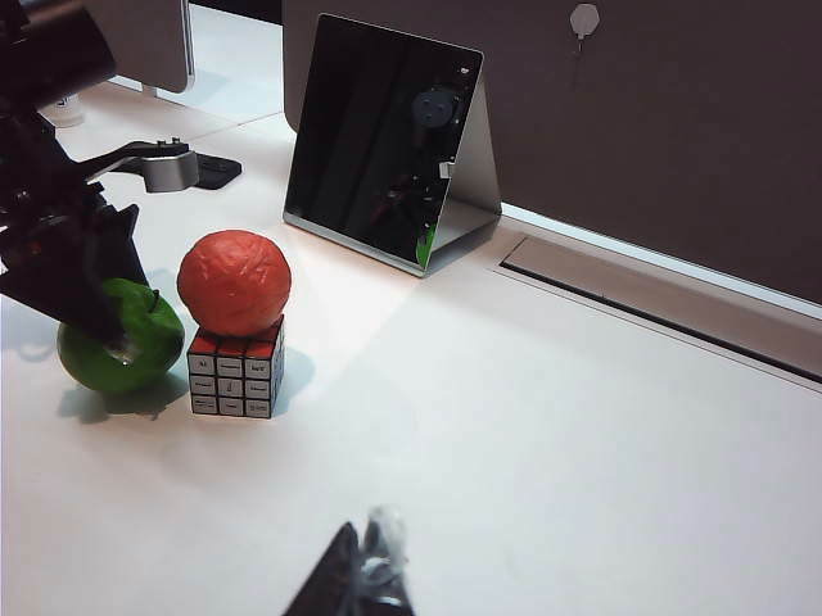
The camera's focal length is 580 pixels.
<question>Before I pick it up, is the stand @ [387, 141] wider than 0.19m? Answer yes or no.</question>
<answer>Yes</answer>
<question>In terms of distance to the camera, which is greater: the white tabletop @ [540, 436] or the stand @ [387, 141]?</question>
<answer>The stand lies farther out.</answer>
